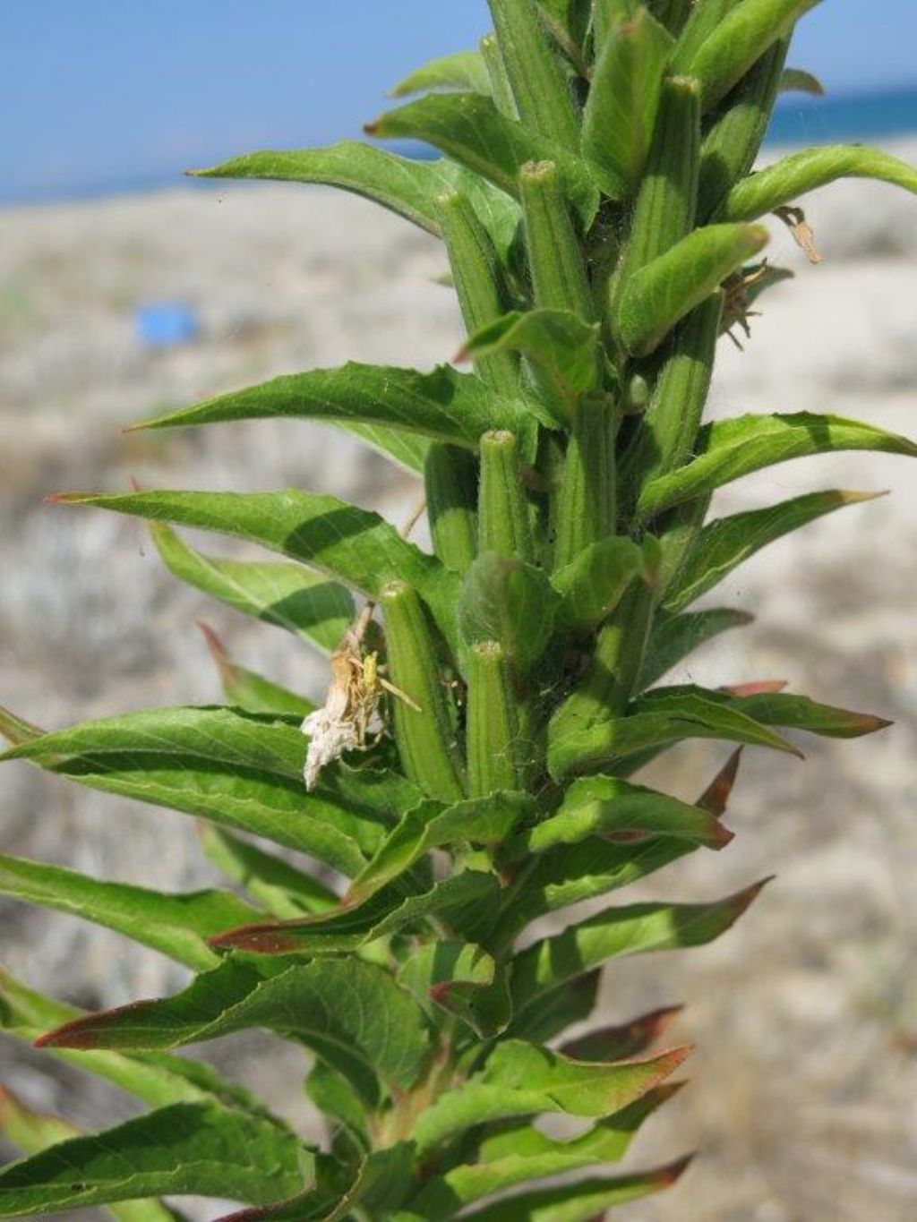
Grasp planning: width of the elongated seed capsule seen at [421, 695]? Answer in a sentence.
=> To fit around the elongated seed capsule seen at [421, 695], the fingers should spread 0.7 cm.
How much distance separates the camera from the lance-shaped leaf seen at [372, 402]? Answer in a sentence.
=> The camera sees the lance-shaped leaf seen at [372, 402] at a depth of 24.6 cm.
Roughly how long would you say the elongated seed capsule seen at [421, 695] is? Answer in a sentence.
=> The longest side of the elongated seed capsule seen at [421, 695] is approximately 2.9 cm.
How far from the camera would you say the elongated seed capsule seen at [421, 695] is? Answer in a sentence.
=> The z-distance from the camera to the elongated seed capsule seen at [421, 695] is 26.7 cm.
